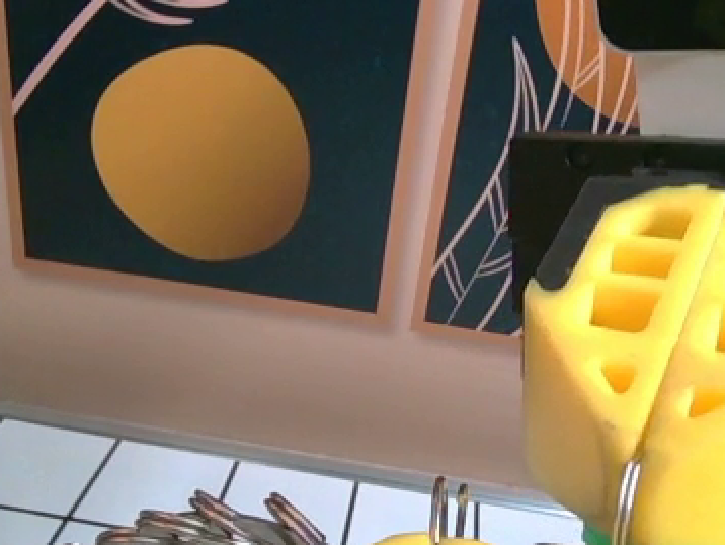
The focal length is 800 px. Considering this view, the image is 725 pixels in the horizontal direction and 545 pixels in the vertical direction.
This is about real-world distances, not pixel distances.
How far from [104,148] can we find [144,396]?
0.775 ft

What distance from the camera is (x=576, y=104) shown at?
0.593m

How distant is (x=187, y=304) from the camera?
0.713m

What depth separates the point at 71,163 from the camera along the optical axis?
669 mm

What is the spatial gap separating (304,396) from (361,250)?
0.157 metres

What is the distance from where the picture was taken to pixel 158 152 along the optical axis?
65.6 cm

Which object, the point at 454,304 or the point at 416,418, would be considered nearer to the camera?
the point at 454,304

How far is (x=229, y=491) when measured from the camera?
63.6 centimetres

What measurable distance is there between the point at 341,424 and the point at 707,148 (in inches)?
24.46

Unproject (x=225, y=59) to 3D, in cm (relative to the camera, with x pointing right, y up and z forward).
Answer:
(-10.2, 16.0, 61.6)

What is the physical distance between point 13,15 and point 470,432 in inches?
20.04

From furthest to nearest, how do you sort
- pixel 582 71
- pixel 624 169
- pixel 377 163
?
pixel 377 163 > pixel 582 71 > pixel 624 169

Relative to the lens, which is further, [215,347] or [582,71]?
[215,347]

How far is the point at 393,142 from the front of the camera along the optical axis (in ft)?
2.055

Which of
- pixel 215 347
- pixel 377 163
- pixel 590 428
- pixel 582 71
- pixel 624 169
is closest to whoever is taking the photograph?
pixel 590 428

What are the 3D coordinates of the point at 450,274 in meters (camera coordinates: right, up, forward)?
(0.074, -0.002, 0.668)

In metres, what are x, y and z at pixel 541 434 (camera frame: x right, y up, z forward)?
(0.027, -0.025, 0.119)

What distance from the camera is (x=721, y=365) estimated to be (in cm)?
10.3

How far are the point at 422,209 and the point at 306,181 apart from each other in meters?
0.095

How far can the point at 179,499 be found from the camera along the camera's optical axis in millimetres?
622

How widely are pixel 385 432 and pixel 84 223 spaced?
1.058 ft

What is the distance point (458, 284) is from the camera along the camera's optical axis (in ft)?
2.201
